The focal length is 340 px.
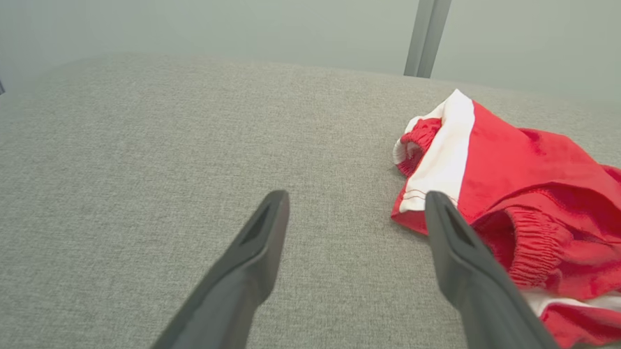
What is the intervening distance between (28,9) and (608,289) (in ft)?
3.547

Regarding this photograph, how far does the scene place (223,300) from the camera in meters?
0.071

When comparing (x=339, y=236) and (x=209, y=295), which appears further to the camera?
(x=339, y=236)

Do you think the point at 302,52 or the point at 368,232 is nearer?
the point at 368,232

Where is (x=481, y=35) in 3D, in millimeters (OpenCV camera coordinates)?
(395, -321, 740)

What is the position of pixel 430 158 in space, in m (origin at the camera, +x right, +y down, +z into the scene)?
(0.089, -0.012, 0.240)

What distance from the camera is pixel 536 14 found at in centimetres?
69.7

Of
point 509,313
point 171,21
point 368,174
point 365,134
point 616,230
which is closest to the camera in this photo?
point 509,313

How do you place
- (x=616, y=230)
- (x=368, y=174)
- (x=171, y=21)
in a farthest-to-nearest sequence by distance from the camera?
(x=171, y=21) → (x=368, y=174) → (x=616, y=230)

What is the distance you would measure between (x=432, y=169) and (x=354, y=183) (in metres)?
0.061

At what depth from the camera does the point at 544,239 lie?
0.523 feet

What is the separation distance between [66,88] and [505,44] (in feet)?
2.715

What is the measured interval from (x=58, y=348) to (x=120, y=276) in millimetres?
43

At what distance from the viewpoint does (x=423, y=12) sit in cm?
72.0

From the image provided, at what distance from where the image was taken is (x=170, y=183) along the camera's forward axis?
0.259 metres

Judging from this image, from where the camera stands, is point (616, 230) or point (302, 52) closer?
point (616, 230)

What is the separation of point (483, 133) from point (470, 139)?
19 millimetres

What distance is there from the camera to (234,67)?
457mm

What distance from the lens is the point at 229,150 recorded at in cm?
29.2

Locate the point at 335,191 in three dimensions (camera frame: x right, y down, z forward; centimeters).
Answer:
(2.0, 1.2, 25.7)

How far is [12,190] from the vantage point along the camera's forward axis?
25.2 centimetres

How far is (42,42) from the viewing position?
82.3 centimetres

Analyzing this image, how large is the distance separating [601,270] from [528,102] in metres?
0.316
